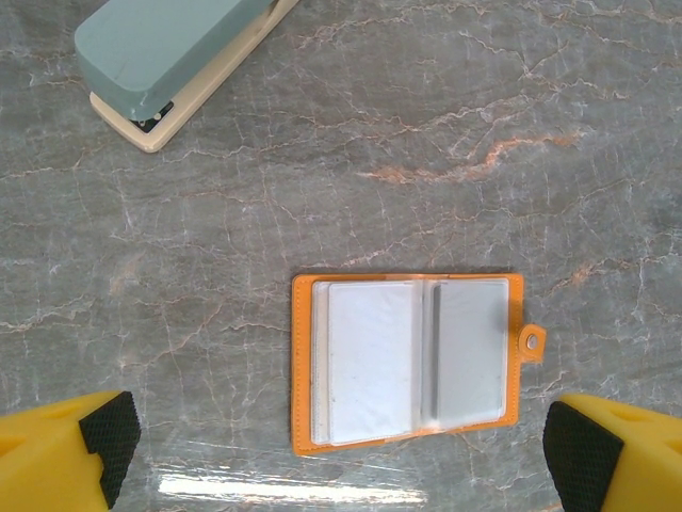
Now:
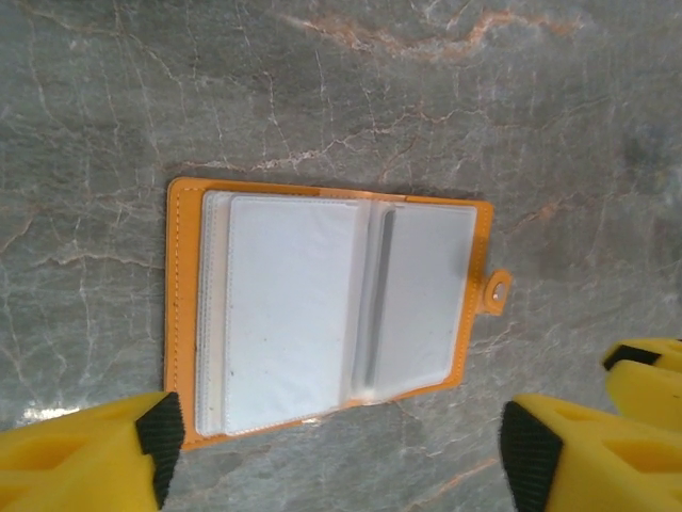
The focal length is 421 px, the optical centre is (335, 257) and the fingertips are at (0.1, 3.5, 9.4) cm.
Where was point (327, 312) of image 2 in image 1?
[397, 359]
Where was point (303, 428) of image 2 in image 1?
[386, 449]
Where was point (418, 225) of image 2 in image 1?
[460, 295]
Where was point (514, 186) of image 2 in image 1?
[542, 259]
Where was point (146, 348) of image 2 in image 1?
[280, 382]
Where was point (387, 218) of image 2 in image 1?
[435, 291]
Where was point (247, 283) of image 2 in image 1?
[341, 338]
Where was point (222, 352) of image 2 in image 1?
[326, 385]
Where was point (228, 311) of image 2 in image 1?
[330, 357]
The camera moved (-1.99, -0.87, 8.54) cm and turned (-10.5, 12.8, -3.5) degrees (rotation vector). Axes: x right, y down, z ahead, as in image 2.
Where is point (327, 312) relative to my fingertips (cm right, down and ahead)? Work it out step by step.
Match in image 1: (397, 359)
Lens distortion: small
Without the rotation = (397, 359) rotated by (10.5, -12.8, 3.5) degrees = (298, 280)
Shift in y = 280 - 312 = -32 px
Pixels from centre = 280 - 257 = 23 px
Depth = (focal length · move down - pixels from centre · move ahead) / shift = (421 · (-0.87) - 23 · 8.54) / (-32) = (-366.27 - 196.42) / (-32) = -562.69 / (-32) = 17.6 cm
Right of the camera = (x - centre x) · depth / focal length = (327 - 335) · 17.6 / 421 = -0.3 cm
Down from the camera = (y - centre y) · depth / focal length = (312 - 257) · 17.6 / 421 = 2.3 cm
From the fingertips = (right, down, depth) - fingertips = (-0.3, 2.3, 17.6) - (0.1, 3.5, 9.4) = (-0.4, -1.2, 8.2) cm
If I closed now, would that point be between the fingertips? no
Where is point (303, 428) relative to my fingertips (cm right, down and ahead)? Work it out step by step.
Match in image 1: (386, 449)
Lens distortion: small
Without the rotation = (386, 449) rotated by (10.5, -12.8, 3.5) degrees = (282, 362)
Shift in y = 362 - 428 = -66 px
Pixels from centre = 362 - 257 = 105 px
Depth = (focal length · move down - pixels from centre · move ahead) / shift = (421 · (-0.87) - 105 · 8.54) / (-66) = (-366.27 - 896.7) / (-66) = -1262.97 / (-66) = 19.1 cm
Right of the camera = (x - centre x) · depth / focal length = (303 - 335) · 19.1 / 421 = -1.5 cm
Down from the camera = (y - centre y) · depth / focal length = (428 - 257) · 19.1 / 421 = 7.8 cm
From the fingertips = (right, down, depth) - fingertips = (-1.5, 7.8, 19.1) - (0.1, 3.5, 9.4) = (-1.6, 4.3, 9.7) cm
If I closed now, would that point be between the fingertips? no
